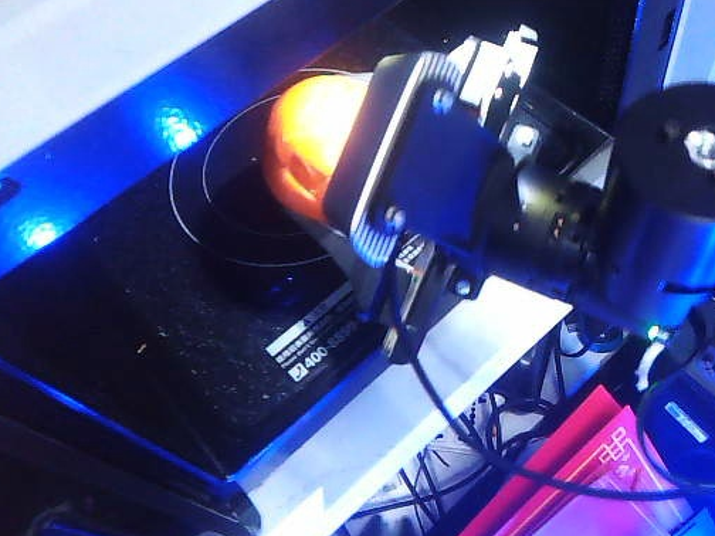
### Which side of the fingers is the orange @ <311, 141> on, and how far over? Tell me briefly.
Roughly 6.1 centimeters left.

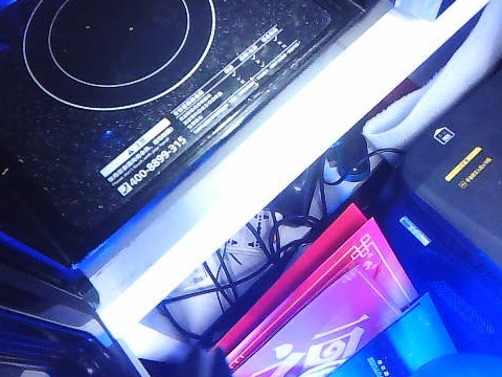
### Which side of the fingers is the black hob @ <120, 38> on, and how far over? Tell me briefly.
Roughly 10.3 centimeters left.

